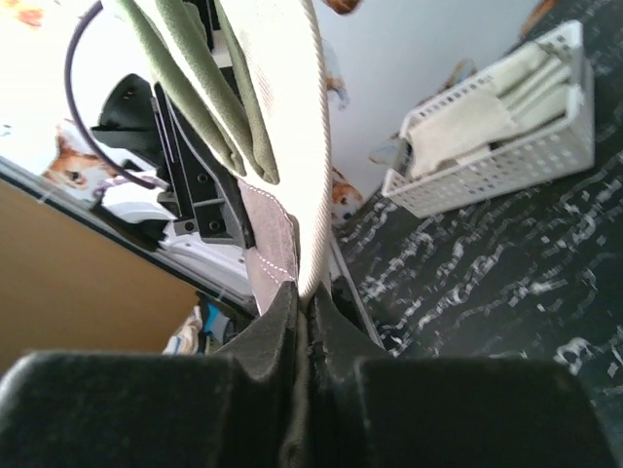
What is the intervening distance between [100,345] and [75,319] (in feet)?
0.36

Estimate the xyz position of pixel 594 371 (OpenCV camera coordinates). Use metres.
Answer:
(0.259, 0.123, 0.346)

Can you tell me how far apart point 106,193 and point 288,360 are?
528 millimetres

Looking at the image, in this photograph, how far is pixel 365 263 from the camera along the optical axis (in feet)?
2.37

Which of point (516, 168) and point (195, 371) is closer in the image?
point (195, 371)

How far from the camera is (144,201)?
457 mm

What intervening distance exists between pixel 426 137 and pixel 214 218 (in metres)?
0.54

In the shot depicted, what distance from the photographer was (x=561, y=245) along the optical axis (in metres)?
0.44

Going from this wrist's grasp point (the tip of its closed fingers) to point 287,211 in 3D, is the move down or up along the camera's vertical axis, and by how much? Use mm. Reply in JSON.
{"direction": "up", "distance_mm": 29}

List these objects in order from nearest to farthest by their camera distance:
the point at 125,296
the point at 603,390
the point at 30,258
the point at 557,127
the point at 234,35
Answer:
the point at 234,35 → the point at 603,390 → the point at 557,127 → the point at 30,258 → the point at 125,296

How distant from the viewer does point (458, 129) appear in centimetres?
63.3

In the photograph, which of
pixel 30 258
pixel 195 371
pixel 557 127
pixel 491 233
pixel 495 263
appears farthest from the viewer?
pixel 30 258

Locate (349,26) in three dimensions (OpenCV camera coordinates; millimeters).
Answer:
(74, -411, 738)

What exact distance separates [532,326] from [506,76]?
38.2 centimetres

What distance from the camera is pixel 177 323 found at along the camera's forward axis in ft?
3.36

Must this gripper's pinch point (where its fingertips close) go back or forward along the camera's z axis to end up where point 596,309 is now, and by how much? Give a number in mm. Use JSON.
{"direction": "forward", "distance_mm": 224}

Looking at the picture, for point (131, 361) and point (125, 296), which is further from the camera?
point (125, 296)

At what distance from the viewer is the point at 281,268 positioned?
154mm

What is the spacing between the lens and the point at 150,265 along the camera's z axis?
916mm

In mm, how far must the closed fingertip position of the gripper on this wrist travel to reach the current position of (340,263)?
632

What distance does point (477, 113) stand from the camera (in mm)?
613

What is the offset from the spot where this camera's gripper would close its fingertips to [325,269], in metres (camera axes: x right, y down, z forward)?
(0.007, -0.009, -0.018)

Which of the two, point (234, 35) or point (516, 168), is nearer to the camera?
point (234, 35)

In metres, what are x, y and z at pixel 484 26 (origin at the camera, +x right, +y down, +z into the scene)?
(0.356, -0.437, 0.781)

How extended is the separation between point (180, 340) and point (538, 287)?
745 millimetres

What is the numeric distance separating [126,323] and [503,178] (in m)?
0.95

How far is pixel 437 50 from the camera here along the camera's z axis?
31.07 inches
